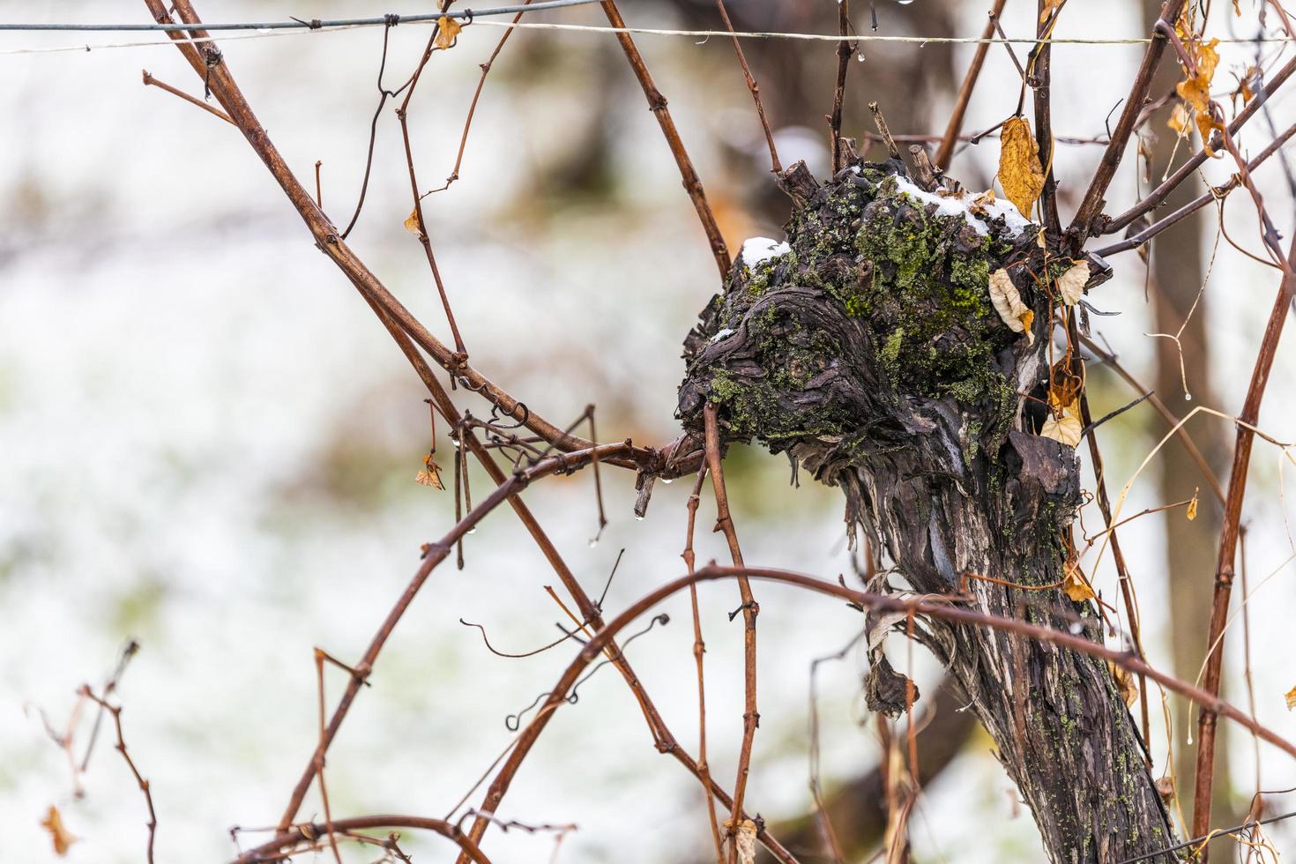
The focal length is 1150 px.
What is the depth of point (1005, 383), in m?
0.484
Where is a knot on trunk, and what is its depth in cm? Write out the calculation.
Position in the image: (892, 353)
Edge pixels: (748, 242), (1067, 521)
Apparent size = √((1067 - 748)² + (521 - 242)²) = 424 px
True size ≈ 17.8 cm
Distance = focal length · true size / apparent size = 1150 · 17.8 / 424 = 48.3 cm
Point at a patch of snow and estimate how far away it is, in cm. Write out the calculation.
Position in the image: (964, 207)
Edge pixels: (896, 185), (1029, 226)
Apparent size = √((1029 - 896)² + (226 - 185)²) = 139 px
True size ≈ 5.8 cm
Distance = focal length · true size / apparent size = 1150 · 5.8 / 139 = 48.0 cm
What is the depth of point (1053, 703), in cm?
49.9
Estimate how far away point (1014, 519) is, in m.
0.499
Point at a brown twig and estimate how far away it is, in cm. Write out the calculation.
Position in the image: (1116, 558)
Edge pixels: (1077, 333), (1147, 737)
Apparent size = √((1147 - 1077)² + (737 - 333)²) = 410 px
True size ≈ 18.9 cm
Distance = focal length · true size / apparent size = 1150 · 18.9 / 410 = 53.0 cm
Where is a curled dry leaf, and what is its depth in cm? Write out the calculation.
Position in the image: (1199, 90)
Edge pixels: (1200, 39), (1207, 152)
Apparent size = √((1207 - 1200)² + (152 - 39)²) = 113 px
True size ≈ 4.3 cm
Distance = focal length · true size / apparent size = 1150 · 4.3 / 113 = 43.8 cm
